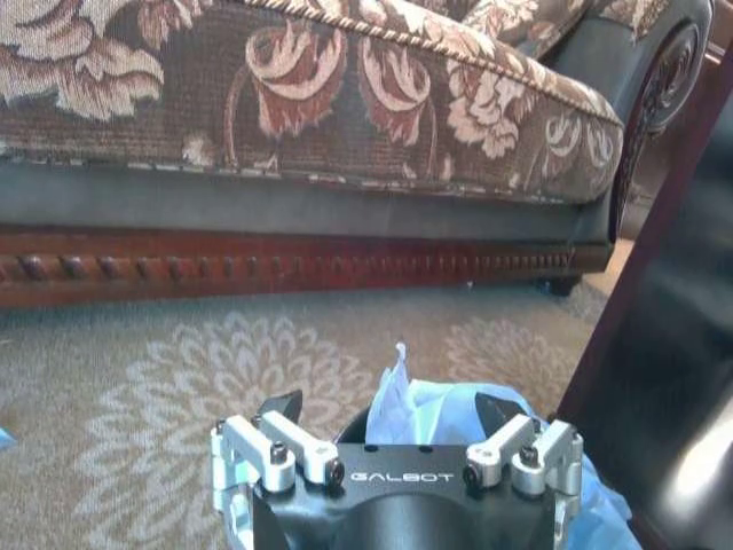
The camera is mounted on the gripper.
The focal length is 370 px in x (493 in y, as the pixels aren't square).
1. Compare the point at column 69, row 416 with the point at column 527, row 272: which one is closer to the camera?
point at column 69, row 416
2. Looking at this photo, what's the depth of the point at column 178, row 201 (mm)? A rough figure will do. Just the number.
538
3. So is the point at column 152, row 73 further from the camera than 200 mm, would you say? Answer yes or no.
Yes.
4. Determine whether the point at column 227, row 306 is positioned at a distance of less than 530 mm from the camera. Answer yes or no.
No.
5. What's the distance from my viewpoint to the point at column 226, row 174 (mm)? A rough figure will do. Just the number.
490
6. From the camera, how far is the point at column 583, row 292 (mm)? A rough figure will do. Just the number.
1378
